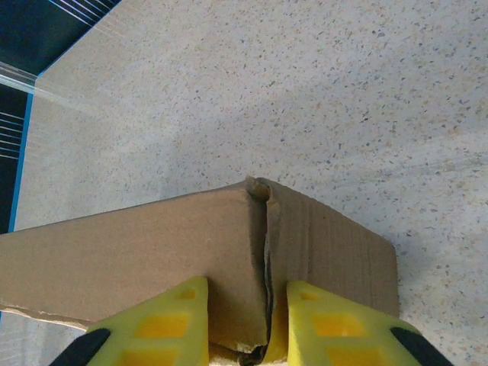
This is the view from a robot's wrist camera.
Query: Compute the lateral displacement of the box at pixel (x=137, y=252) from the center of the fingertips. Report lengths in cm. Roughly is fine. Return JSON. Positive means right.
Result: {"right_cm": -4}
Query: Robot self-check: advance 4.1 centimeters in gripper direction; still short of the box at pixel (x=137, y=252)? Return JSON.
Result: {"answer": false}
